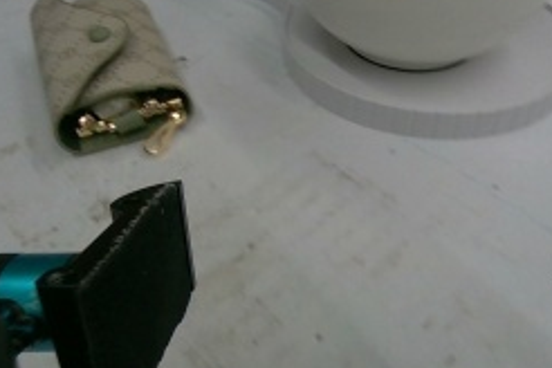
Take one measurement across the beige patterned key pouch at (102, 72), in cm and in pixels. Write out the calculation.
Real size ≈ 5.8 cm
Edges: (46, 86), (171, 57)
Size in pixels = √((171 − 46)² + (86 − 57)²) = 128 px
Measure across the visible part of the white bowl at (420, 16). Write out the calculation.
Real size ≈ 9.7 cm
Edges: (315, 17), (530, 17)
Size in pixels = 530 − 315 = 215 px
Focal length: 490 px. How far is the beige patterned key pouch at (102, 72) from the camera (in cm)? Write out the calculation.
Distance = focal length × real size / size in pixels = 490 × 5.8 / 128 = 22.2 cm
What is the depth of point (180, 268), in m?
0.099
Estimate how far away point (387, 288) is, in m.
0.179
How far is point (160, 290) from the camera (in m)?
0.089
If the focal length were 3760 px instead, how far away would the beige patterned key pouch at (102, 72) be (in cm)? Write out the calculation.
Distance = focal length × real size / size in pixels = 3760 × 5.8 / 128 = 170.4 cm
